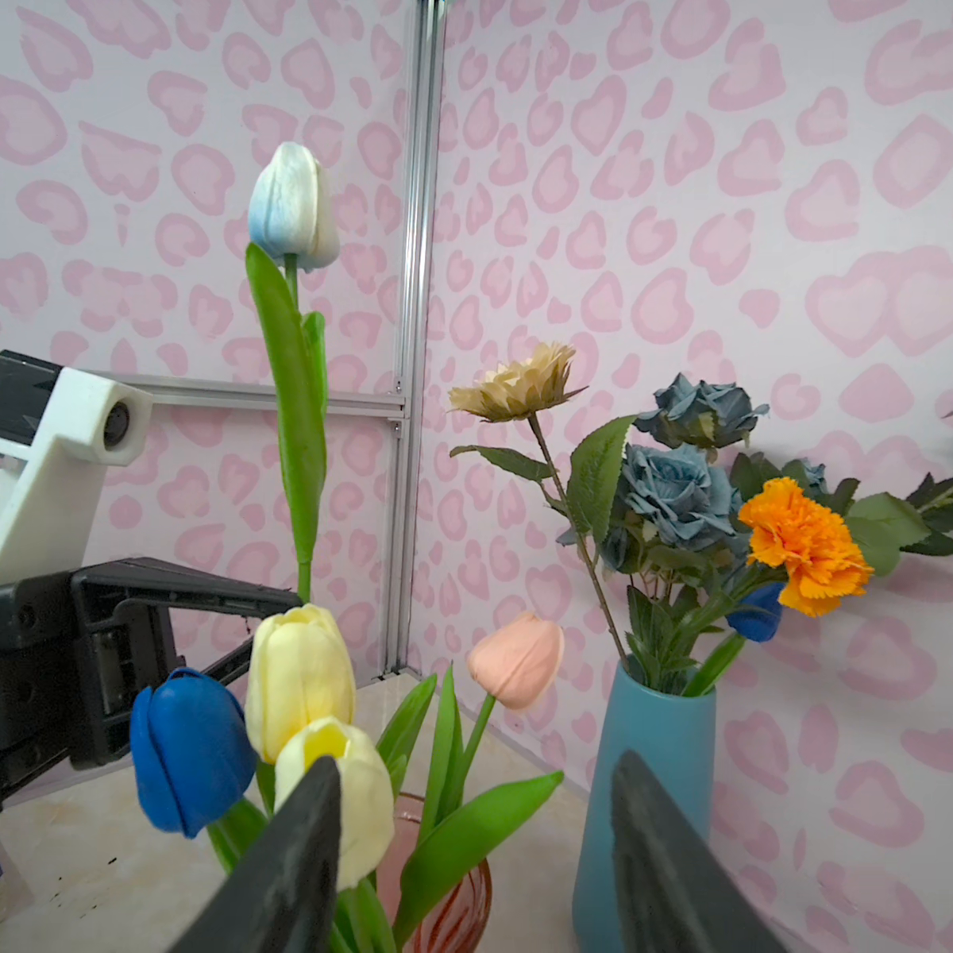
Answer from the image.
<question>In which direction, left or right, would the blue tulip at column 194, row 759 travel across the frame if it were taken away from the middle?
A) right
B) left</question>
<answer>B</answer>
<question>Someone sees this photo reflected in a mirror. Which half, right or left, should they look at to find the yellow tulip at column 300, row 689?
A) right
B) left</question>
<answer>A</answer>
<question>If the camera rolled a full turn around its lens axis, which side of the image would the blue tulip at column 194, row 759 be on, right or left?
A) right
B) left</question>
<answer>B</answer>
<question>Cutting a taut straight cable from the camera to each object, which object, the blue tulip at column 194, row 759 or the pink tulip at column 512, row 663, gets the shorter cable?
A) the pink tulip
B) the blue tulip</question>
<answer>B</answer>
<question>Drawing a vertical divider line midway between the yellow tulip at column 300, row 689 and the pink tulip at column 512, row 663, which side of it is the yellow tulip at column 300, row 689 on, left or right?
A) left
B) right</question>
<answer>A</answer>
